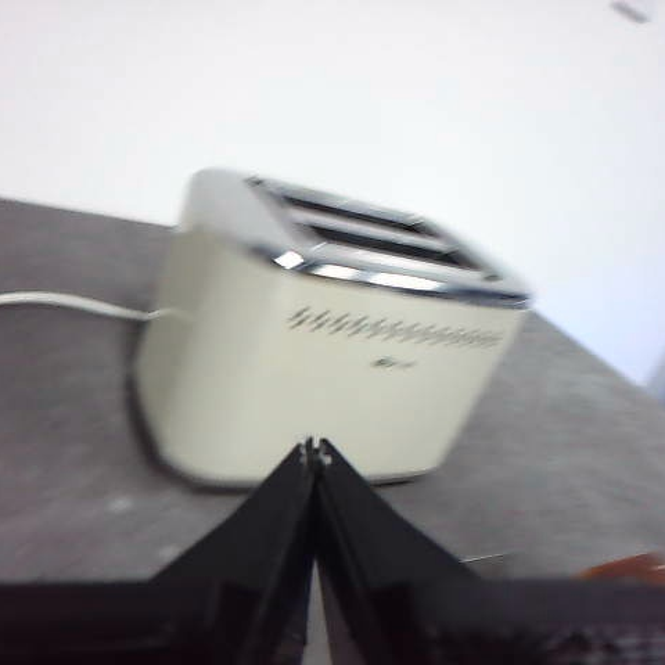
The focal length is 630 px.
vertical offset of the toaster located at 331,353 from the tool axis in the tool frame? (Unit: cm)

7.2 cm down

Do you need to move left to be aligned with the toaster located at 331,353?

no

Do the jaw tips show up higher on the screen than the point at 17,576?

yes

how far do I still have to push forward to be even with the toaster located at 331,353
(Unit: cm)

approx. 23.5 cm

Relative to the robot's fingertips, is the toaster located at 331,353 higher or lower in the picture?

higher

